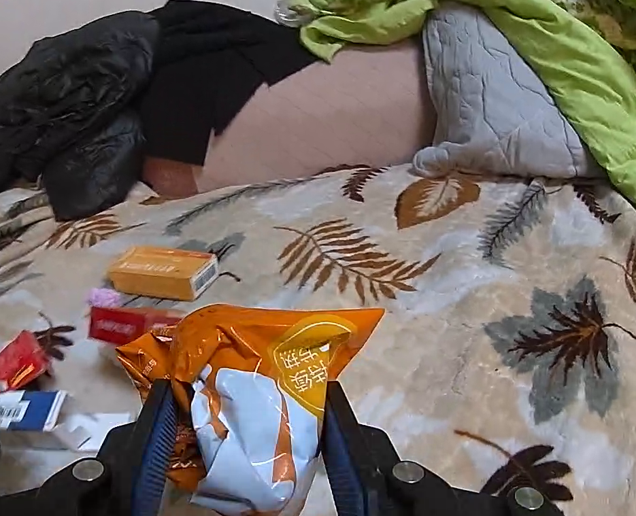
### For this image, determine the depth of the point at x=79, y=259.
43.3 centimetres

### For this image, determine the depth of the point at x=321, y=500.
19.5 centimetres

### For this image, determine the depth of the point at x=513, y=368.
26.3 centimetres

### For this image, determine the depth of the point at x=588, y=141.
48.4 centimetres

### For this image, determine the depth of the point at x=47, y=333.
31.9 centimetres

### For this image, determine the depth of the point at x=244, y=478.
8.7 centimetres

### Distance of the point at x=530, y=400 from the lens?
23.8 centimetres

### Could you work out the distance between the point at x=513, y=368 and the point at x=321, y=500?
15.9 centimetres

